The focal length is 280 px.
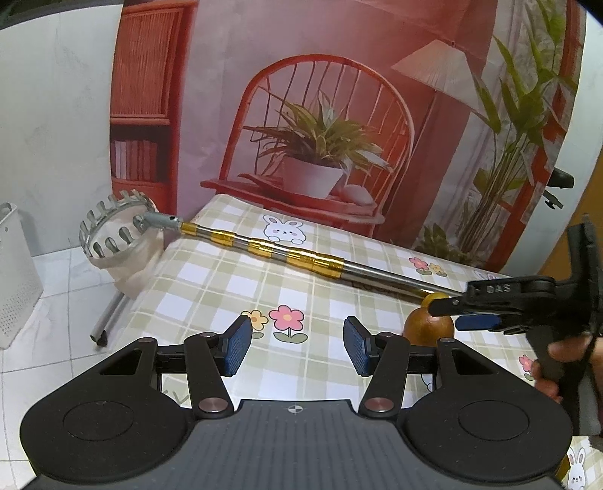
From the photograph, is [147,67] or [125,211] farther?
[147,67]

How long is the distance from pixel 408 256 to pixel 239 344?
461mm

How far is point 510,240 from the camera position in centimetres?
70.3

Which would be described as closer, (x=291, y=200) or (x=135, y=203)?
(x=135, y=203)

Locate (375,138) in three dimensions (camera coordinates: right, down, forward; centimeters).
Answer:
(17.9, -25.9, 57.4)

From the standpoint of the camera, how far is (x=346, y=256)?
450 millimetres

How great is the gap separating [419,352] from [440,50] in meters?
0.650

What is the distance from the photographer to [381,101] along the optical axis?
0.523 m

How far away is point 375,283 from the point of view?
0.388m

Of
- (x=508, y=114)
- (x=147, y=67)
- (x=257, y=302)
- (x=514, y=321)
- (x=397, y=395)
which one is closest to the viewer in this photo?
(x=397, y=395)

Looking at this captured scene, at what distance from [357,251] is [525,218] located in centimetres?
65.2

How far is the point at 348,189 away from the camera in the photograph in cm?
65.2

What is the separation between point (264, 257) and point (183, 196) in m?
0.373

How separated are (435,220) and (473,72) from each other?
1.347 feet

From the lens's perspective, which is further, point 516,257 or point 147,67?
point 516,257

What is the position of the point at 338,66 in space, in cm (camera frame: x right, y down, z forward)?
(8.9, -38.5, 48.1)

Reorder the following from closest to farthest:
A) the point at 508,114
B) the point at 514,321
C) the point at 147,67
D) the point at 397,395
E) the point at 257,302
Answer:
1. the point at 397,395
2. the point at 514,321
3. the point at 257,302
4. the point at 147,67
5. the point at 508,114

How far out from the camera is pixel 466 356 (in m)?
0.078

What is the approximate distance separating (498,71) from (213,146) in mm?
720

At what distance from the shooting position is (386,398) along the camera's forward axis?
62 mm

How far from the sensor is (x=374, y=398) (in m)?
0.062

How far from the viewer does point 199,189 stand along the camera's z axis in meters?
0.646

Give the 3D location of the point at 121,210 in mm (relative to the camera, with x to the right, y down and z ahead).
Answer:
(-290, -73, 401)
